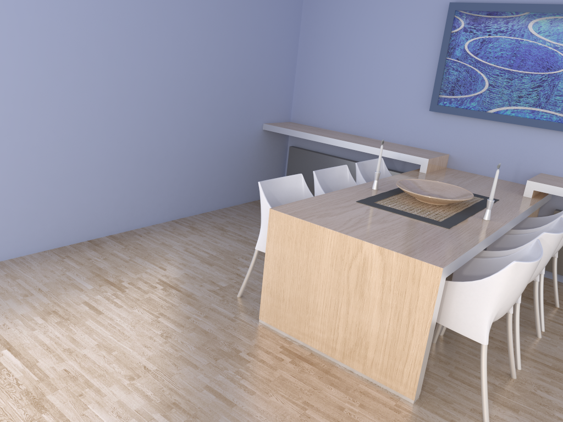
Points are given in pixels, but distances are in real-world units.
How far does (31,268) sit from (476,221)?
2882mm

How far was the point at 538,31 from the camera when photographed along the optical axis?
146 inches

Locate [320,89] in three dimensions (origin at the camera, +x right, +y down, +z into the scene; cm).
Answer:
(41, -128, 512)

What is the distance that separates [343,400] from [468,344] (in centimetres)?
103

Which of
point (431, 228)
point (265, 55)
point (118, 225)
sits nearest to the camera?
point (431, 228)

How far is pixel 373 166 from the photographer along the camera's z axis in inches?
162

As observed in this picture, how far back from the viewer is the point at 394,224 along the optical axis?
266 centimetres

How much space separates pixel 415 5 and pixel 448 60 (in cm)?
61

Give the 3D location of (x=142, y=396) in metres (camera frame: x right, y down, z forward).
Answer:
(-0.63, 0.84, 2.21)

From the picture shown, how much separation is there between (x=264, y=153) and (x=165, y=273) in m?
2.18

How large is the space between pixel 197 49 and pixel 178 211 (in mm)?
1443

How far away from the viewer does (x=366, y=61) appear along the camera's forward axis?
4.73 metres

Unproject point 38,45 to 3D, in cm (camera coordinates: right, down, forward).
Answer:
(-158, -107, 316)

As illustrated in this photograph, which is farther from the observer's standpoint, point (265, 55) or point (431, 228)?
point (265, 55)

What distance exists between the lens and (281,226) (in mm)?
2679

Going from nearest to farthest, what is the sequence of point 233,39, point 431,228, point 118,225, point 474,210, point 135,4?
point 431,228 → point 474,210 → point 135,4 → point 118,225 → point 233,39

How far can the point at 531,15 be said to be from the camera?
3.72 m

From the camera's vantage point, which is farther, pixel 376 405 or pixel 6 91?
pixel 6 91

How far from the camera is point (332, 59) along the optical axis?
16.3ft

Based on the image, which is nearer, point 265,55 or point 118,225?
point 118,225

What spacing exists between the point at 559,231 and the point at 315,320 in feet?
4.96

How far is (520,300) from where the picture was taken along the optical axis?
269 centimetres

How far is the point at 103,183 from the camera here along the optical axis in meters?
3.80
